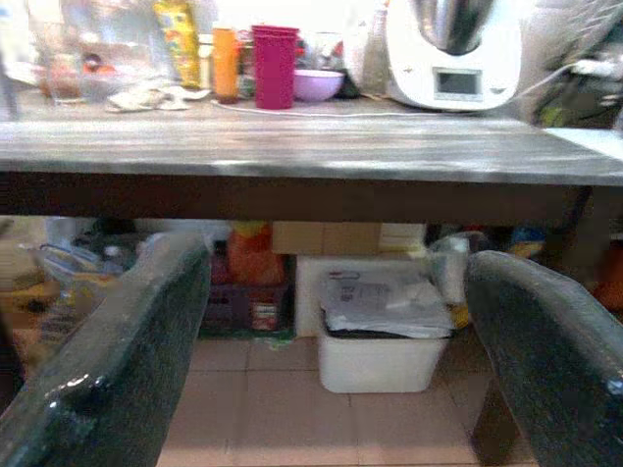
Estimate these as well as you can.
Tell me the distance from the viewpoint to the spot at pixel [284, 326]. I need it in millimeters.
1208 millimeters
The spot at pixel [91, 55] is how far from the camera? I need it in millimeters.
895 millimeters
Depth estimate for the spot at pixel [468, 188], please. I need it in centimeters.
53.1 centimeters
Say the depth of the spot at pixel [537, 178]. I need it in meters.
0.512 meters
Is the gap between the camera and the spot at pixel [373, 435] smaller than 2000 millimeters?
Yes
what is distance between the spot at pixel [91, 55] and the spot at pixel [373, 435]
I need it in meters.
1.091 meters
